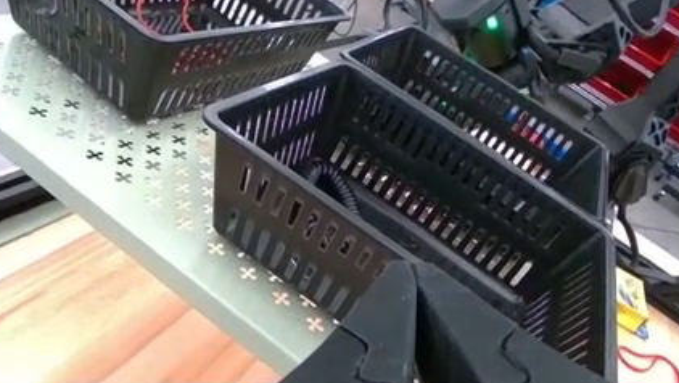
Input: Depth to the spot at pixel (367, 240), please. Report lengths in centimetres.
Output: Approx. 16.6 cm
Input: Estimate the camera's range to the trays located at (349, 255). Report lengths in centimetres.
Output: Approx. 17.4 cm
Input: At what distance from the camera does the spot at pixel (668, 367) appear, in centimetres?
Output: Approx. 53.5 cm
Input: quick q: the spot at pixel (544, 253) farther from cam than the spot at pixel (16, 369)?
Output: No
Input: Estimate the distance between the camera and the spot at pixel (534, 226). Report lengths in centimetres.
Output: Approx. 24.4 cm
